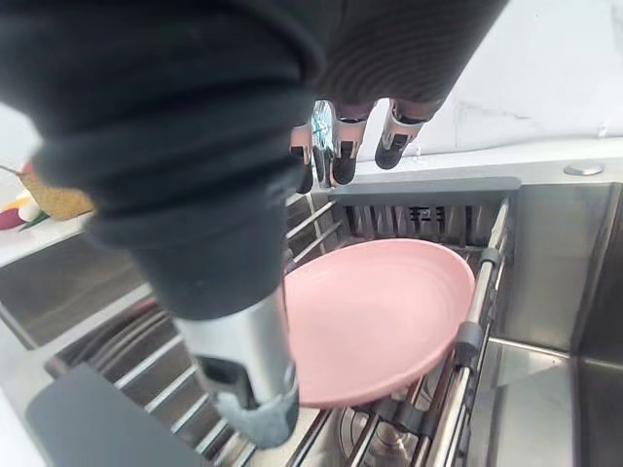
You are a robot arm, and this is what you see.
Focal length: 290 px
Q: The point at (226, 436) or the point at (479, 209), which one's closer?
Options: the point at (479, 209) | the point at (226, 436)
A: the point at (226, 436)
Q: If you measured from the camera, how much farther would the point at (463, 244) be than the point at (436, 314)?
Options: 3.9 inches | 2.5 inches
A: 3.9 inches
Q: Depth estimate for the point at (313, 261), please.
Options: 12.7 inches | 3.2 inches | 1.6 inches | 6.4 inches
A: 12.7 inches
Q: What's the depth to the point at (580, 101)?
Options: 12.5 inches | 26.4 inches
A: 12.5 inches
